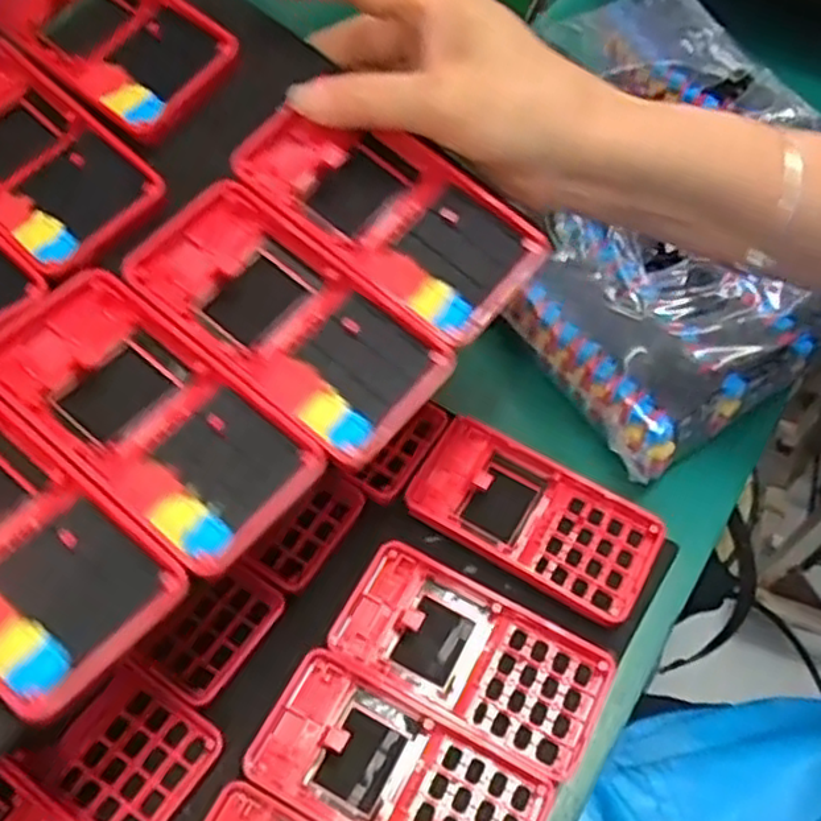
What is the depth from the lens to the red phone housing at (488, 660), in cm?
38.0
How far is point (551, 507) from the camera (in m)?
0.410
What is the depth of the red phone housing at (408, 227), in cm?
33.8
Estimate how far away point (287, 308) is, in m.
0.307
